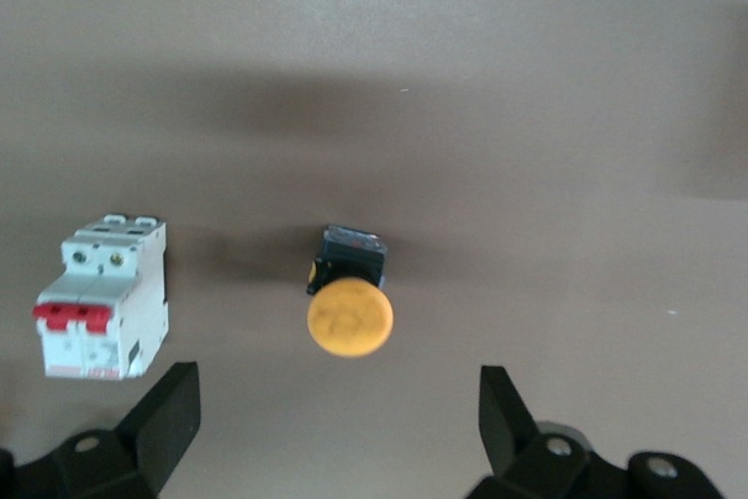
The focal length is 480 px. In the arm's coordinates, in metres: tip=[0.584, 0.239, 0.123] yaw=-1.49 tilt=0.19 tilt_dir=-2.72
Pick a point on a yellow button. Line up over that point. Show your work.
Yellow button: at (349, 316)
Where the gripper would land: (343, 304)
Error right in the picture ~ 0.003 m
Error up in the picture ~ -0.006 m
Picture right, in the arm's axes = (cos(yaw), sin(yaw)) = (cos(-1.49), sin(-1.49)) = (0.081, -0.997)
Picture up, in the arm's axes = (-sin(yaw), cos(yaw)) = (0.997, 0.081)
Move = error right * picture right + error up * picture up = 0.003 * (0.081, -0.997) + (-0.006) * (0.997, 0.081) = (-0.006, -0.003) m
Goal = tip + move = (0.584, 0.239) + (-0.006, -0.003) = (0.578, 0.236) m
Length of the move = sqrt((-0.006)**2 + (-0.003)**2) = 0.007 m
Lined up to begin with (within 0.02 m)? 0.007 < 0.02, so yes
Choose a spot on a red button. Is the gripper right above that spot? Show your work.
Red button: at (56, 313)
Where the gripper would land: (343, 304)
Error right in the picture ~ -0.127 m
Error up in the picture ~ -0.001 m
Picture right, in the arm's axes = (cos(yaw), sin(yaw)) = (cos(-1.49), sin(-1.49)) = (0.081, -0.997)
Picture up, in the arm's axes = (-sin(yaw), cos(yaw)) = (0.997, 0.081)
Move = error right * picture right + error up * picture up = -0.127 * (0.081, -0.997) + (-0.001) * (0.997, 0.081) = (-0.011, 0.127) m
Goal = tip + move = (0.584, 0.239) + (-0.011, 0.127) = (0.573, 0.366) m
Length of the move = sqrt((-0.011)**2 + 0.127**2) = 0.127 m
Lined up (within 0.02 m)? 0.127 >= 0.02, so no
